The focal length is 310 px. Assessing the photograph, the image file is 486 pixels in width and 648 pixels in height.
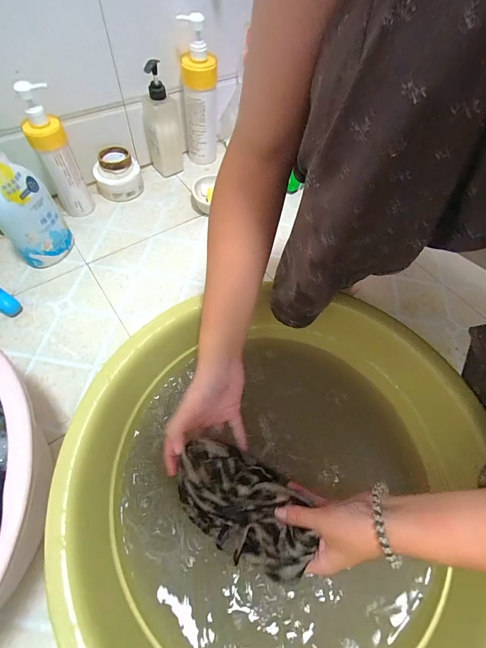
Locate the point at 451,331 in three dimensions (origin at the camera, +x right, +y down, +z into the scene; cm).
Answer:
(39.5, 1.5, 58.6)

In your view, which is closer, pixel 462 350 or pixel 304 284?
pixel 304 284

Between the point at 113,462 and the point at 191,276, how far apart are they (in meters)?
0.39

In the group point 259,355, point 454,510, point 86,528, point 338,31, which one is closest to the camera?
point 338,31

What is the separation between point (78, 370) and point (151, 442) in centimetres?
22.0

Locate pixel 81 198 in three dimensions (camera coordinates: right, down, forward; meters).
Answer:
(-0.358, -0.277, 0.677)

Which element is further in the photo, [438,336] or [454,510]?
[438,336]

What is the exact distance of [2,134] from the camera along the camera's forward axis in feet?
1.94

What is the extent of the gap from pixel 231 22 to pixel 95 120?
39.1cm

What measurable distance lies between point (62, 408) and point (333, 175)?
50.3 cm

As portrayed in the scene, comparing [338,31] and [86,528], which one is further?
[86,528]

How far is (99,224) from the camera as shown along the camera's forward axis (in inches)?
27.16

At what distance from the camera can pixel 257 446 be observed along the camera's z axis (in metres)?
0.39

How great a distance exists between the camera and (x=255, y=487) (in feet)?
1.11

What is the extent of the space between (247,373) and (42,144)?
574 mm

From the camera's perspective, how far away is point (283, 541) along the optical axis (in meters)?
0.31

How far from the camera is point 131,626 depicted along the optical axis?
0.29m

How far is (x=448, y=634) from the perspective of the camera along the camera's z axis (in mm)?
283

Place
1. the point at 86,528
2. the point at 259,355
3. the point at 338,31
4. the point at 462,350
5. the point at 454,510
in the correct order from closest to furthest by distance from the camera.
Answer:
the point at 338,31
the point at 454,510
the point at 86,528
the point at 259,355
the point at 462,350

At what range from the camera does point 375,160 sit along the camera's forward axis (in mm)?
185

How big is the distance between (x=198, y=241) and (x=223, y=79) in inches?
18.43

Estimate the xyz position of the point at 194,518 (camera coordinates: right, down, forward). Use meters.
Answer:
(-0.055, 0.221, 0.345)

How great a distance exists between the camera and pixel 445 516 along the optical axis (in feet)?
0.86
